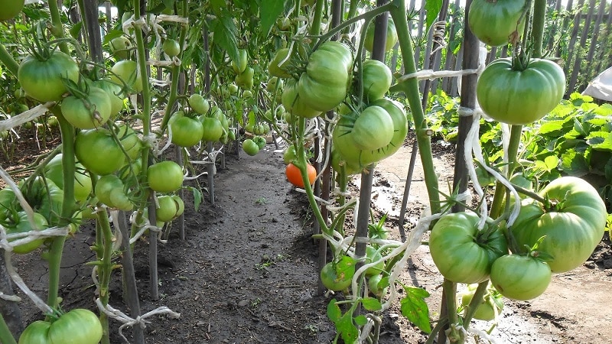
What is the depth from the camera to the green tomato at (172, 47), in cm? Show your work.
Edge pixels: (170, 39), (170, 57)
Actual size parallel to the image plane ≈ 6.3 cm
Size in pixels = 57 − 39 = 18 px
Focal length ≈ 430 px
Distance from the camera = focal length × actual size ÷ size in pixels = 430 × 6.3 ÷ 18 = 150.5 cm
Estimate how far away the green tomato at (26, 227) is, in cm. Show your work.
Edge pixels: (4, 226), (47, 226)
Actual size parallel to the image plane ≈ 7.4 cm
Size in pixels = 47 − 4 = 43 px
Distance from the camera = focal length × actual size ÷ size in pixels = 430 × 7.4 ÷ 43 = 74.0 cm
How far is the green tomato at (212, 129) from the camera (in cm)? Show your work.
Edge pixels: (212, 117), (212, 142)
Actual size parallel to the image plane ≈ 9.9 cm
Size in pixels = 142 − 117 = 25 px
Distance from the camera = focal length × actual size ÷ size in pixels = 430 × 9.9 ÷ 25 = 170.3 cm
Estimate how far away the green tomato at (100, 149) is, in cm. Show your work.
Edge pixels: (75, 153), (124, 153)
Actual size parallel to the image plane ≈ 8.7 cm
Size in pixels = 124 − 75 = 49 px
Distance from the camera = focal length × actual size ÷ size in pixels = 430 × 8.7 ÷ 49 = 76.3 cm
